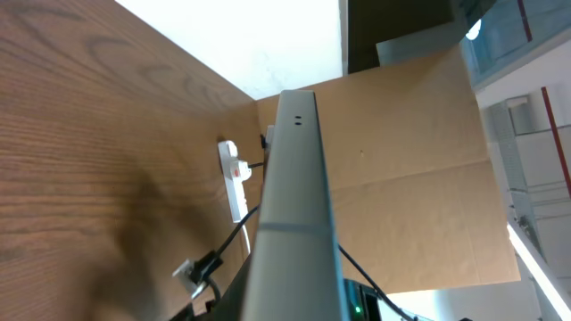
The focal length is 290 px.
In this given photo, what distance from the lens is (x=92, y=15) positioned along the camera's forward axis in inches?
15.81

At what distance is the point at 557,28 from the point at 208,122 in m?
3.078

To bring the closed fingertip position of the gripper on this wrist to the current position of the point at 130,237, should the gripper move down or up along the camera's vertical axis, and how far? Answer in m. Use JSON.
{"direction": "down", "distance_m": 0.070}

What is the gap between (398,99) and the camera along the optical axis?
1024 millimetres

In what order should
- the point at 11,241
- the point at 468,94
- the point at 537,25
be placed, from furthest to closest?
the point at 537,25, the point at 468,94, the point at 11,241

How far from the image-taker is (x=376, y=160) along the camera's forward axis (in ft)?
3.396

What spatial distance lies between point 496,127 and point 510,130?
16.8 centimetres

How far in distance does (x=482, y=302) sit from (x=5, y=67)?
394.7cm

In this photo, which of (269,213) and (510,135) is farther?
(510,135)

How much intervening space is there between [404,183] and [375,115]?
10.28 inches

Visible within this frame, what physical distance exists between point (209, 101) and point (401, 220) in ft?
2.469

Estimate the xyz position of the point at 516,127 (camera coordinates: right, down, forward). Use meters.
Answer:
(2.249, -0.324, 2.827)

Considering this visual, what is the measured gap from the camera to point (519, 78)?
2355 mm

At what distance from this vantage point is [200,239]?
55.8cm

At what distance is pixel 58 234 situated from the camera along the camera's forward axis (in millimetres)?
295

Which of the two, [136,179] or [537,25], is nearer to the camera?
[136,179]

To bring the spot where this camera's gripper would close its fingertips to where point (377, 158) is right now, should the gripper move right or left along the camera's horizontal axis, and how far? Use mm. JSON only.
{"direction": "right", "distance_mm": 321}

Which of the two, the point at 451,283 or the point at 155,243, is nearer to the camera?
the point at 155,243

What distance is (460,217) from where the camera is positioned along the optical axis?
0.970m

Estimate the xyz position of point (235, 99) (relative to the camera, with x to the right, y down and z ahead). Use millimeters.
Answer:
(-169, -197, 929)

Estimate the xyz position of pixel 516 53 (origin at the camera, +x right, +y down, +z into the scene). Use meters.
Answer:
(2.062, -0.975, 2.591)

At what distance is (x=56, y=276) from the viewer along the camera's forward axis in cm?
28.5

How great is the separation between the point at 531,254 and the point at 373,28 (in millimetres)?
3008

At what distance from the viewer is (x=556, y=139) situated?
8.195 feet

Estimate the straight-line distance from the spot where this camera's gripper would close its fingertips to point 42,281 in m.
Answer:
0.302

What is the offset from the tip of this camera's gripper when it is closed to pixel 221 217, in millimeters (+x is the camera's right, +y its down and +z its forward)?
(-151, 95, 568)

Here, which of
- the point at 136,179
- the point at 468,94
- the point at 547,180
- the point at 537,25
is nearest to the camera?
the point at 136,179
